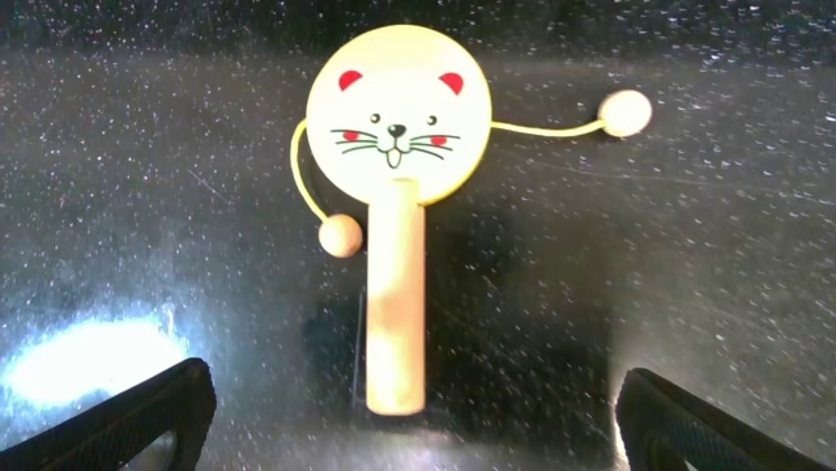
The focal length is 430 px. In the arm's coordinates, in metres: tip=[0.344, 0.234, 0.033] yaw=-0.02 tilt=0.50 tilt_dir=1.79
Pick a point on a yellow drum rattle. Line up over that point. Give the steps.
Yellow drum rattle: at (399, 123)
Spot straight below the gripper: (421, 361)
Gap right in the picture ≈ -0.008 m
Gap up in the picture ≈ 0.061 m
Picture right, in the arm's axes = (cos(yaw), sin(yaw)) = (cos(-0.02), sin(-0.02)) = (1.000, -0.020)
Picture up, in the arm's axes = (-sin(yaw), cos(yaw)) = (0.020, 1.000)
Move = gap right · picture right + gap up · picture up = -0.008 · (1.000, -0.020) + 0.061 · (0.020, 1.000) = (-0.007, 0.061) m
Target = tip + move = (0.344, 0.234) + (-0.007, 0.061) = (0.337, 0.295) m
Length of the move = √((-0.007)² + 0.061²) = 0.061 m
Lined up before moving (within 0.02 m)? 0.061 ≥ 0.02, so no
